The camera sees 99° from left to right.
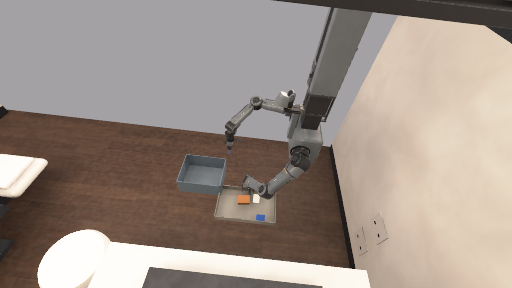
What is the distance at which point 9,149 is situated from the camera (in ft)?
9.54

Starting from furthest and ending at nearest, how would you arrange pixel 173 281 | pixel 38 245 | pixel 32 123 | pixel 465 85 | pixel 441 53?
pixel 32 123, pixel 38 245, pixel 441 53, pixel 465 85, pixel 173 281

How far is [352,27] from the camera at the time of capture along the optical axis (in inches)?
37.95

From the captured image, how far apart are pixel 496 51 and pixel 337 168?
2.01 m

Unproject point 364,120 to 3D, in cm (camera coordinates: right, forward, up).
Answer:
(115.2, 235.1, 25.0)

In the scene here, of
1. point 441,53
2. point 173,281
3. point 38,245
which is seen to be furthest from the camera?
point 38,245

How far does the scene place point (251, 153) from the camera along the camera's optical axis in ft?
10.45

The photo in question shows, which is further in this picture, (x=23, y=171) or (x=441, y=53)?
(x=23, y=171)

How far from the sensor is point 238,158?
3109mm

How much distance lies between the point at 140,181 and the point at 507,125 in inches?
124.66

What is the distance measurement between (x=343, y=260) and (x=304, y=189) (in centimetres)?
88.2

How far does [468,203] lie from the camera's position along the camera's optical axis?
3.742 feet

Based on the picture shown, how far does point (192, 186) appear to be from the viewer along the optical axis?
2014 mm

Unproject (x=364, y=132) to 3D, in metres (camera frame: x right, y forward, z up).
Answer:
(1.138, 2.321, 0.121)

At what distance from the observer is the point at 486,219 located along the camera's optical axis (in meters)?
1.05

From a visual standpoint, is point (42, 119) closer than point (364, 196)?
No

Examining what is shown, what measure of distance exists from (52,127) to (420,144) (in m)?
4.42

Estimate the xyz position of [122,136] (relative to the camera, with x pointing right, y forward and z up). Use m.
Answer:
(-1.931, 3.202, 0.108)

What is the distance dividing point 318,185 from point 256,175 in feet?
2.72

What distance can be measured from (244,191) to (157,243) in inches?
42.99

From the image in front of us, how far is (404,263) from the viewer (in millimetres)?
1539

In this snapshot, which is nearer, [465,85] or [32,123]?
[465,85]

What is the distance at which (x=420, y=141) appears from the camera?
152.1 cm
